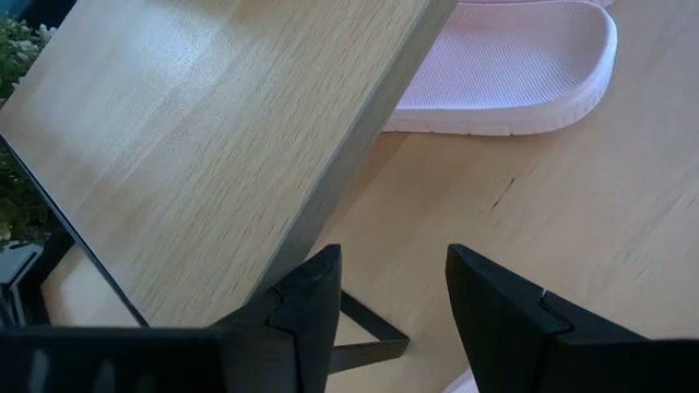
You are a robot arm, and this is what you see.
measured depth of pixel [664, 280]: 6.4 inches
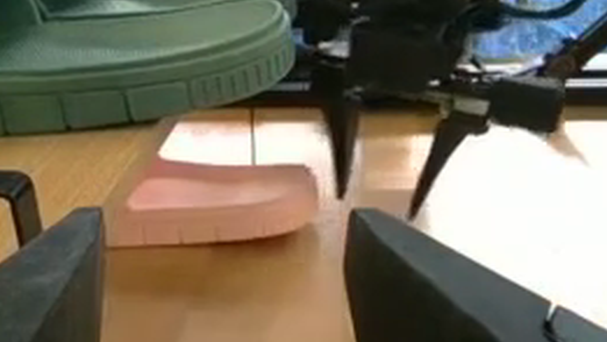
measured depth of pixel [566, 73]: 28.7 inches
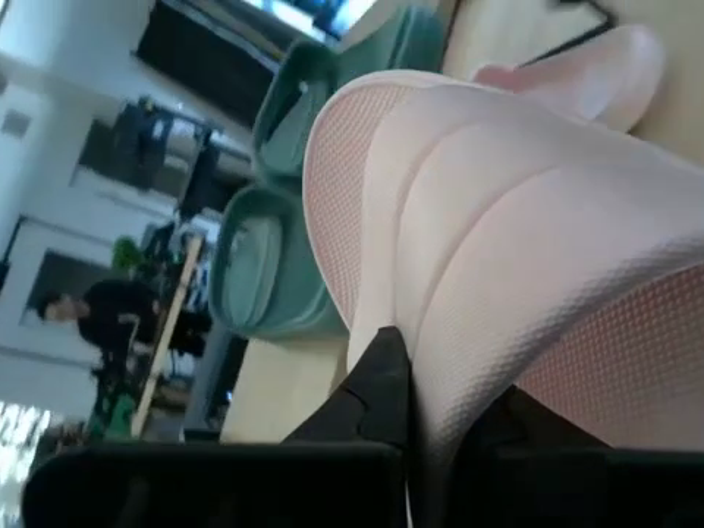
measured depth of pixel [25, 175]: 147.0 inches
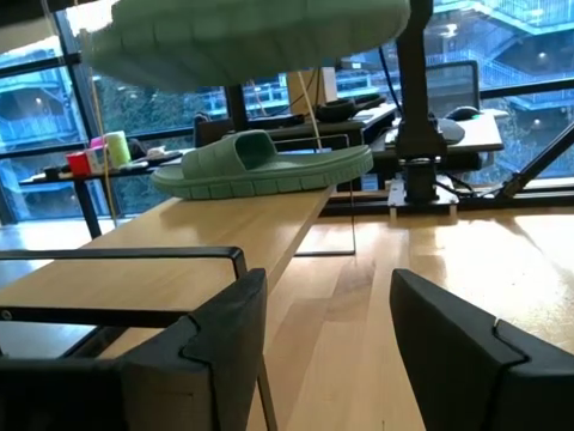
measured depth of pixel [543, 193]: 25.8 inches
